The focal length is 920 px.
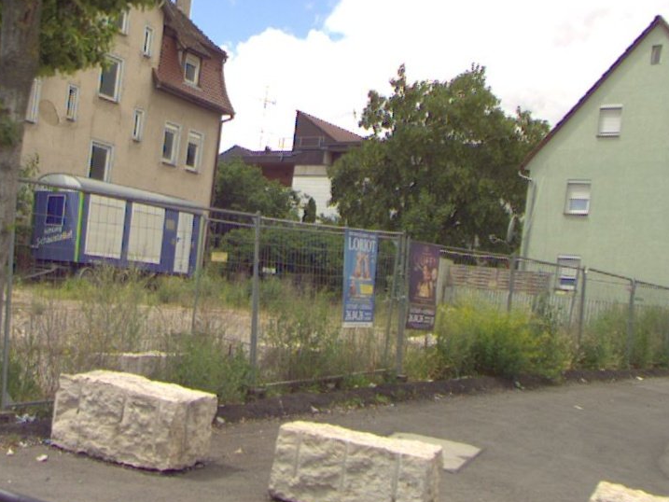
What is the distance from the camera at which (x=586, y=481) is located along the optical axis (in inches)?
335

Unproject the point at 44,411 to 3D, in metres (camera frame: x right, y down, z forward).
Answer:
(-2.43, 1.30, 7.43)

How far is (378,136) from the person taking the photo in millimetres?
45763

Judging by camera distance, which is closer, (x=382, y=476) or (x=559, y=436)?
(x=382, y=476)

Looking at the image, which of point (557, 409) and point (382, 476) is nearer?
point (382, 476)

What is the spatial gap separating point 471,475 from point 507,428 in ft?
9.76

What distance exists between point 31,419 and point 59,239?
19.5 meters

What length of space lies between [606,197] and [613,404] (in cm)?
1967

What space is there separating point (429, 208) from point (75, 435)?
35.6 m

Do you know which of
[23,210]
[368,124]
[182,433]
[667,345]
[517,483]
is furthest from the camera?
[368,124]

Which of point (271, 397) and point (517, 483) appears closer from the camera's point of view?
point (517, 483)

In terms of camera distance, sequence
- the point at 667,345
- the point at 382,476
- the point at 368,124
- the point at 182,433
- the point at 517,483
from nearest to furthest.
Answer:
the point at 382,476 < the point at 182,433 < the point at 517,483 < the point at 667,345 < the point at 368,124

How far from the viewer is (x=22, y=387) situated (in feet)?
23.9

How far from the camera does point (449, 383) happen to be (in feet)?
43.2

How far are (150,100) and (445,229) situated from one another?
17.7 m

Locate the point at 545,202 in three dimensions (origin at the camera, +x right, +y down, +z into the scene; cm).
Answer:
(716, -161, 3449)

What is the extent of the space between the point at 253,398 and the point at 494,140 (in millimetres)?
34013

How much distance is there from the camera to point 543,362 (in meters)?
16.4

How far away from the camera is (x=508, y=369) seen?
14924 millimetres

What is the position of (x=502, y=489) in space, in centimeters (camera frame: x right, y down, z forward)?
(129, 182, 758)

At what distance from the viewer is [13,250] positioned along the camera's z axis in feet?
9.12

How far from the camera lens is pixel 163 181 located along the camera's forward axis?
34.1 metres

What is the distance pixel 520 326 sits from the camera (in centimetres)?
1544
